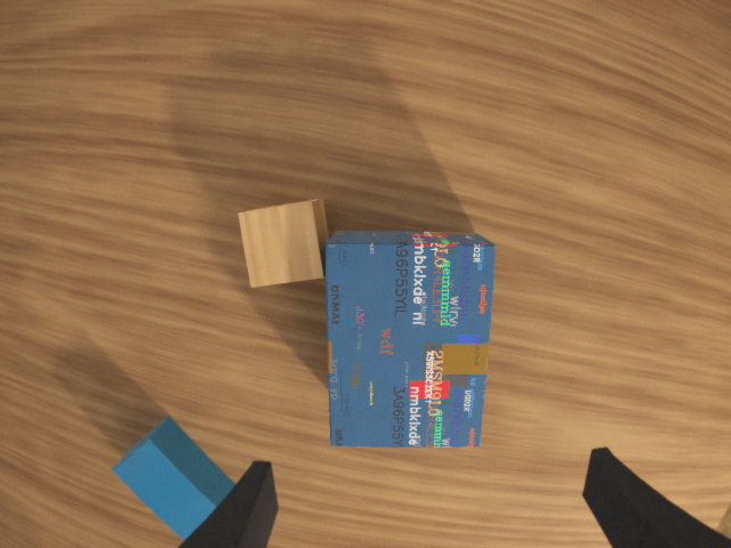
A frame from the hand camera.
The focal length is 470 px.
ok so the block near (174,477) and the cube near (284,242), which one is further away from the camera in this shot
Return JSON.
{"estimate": "block"}

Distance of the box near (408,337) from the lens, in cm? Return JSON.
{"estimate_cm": 19.3}

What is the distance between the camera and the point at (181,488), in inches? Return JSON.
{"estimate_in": 9.2}

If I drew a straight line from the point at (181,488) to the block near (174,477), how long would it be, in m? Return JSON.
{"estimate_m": 0.007}

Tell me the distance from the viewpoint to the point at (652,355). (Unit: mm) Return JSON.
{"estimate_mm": 236}

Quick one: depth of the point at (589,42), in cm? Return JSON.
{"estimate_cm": 20.5}

